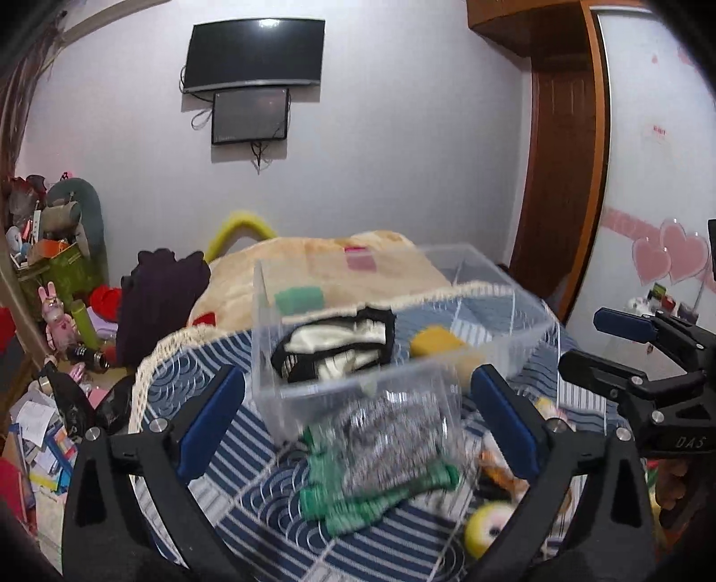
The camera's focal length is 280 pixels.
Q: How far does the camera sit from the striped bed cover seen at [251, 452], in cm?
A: The striped bed cover seen at [251, 452] sits about 17.5 centimeters away.
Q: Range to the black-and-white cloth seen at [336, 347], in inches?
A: Roughly 8.1 inches from the viewpoint.
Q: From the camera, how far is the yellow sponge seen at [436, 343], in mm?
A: 239 millimeters from the camera.
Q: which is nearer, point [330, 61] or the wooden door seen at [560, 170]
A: Point [330, 61] is the nearer one.
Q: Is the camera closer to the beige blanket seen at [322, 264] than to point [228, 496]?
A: No.
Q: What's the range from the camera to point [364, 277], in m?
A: Approximately 0.308 meters.
